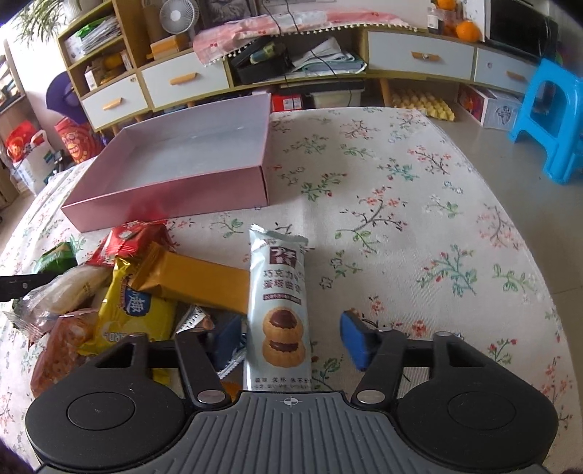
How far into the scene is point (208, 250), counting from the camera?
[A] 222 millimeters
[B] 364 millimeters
A
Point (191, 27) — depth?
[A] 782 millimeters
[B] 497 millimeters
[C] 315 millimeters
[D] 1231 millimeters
A
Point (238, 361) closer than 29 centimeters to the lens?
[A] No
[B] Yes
B
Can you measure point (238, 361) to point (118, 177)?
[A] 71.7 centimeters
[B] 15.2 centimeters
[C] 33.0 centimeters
C
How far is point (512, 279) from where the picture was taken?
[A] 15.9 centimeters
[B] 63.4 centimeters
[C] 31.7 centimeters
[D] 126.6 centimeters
A
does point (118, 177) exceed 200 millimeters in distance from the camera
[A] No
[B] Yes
B
